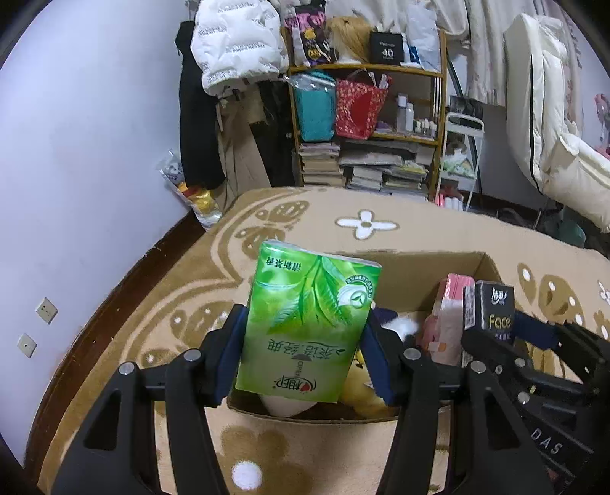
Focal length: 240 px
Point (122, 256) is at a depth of 86.8 cm.
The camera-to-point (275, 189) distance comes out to 59.9 cm.
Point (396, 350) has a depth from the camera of 7.6 cm.
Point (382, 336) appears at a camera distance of 8.5 cm.
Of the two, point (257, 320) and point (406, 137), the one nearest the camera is point (257, 320).
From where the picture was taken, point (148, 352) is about 26.4 cm away.
